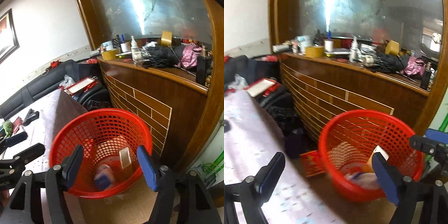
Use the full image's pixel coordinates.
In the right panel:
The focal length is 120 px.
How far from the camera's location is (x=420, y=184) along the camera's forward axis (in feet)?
0.199

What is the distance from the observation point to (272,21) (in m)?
0.913

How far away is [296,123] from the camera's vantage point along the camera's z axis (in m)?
0.912

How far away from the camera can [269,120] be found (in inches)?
25.47

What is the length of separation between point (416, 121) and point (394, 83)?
16.1 cm

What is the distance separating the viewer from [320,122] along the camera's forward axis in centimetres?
77.0

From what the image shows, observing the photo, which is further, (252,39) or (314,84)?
(252,39)

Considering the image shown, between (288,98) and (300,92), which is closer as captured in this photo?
(300,92)

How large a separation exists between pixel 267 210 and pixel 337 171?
13.5 centimetres

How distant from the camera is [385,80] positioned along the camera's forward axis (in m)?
0.388

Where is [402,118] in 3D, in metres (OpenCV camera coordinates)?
(0.253, 0.020, 0.414)

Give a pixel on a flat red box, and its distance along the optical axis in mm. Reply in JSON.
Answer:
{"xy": [311, 163], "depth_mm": 339}

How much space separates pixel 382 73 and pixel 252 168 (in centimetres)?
45.0

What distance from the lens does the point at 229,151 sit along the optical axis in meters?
0.200

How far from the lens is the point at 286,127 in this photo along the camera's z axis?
0.848 metres

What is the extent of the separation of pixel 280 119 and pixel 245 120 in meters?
0.560

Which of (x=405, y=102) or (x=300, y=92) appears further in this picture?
(x=300, y=92)

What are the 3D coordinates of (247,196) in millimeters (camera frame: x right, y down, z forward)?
(-51, 49, 45)
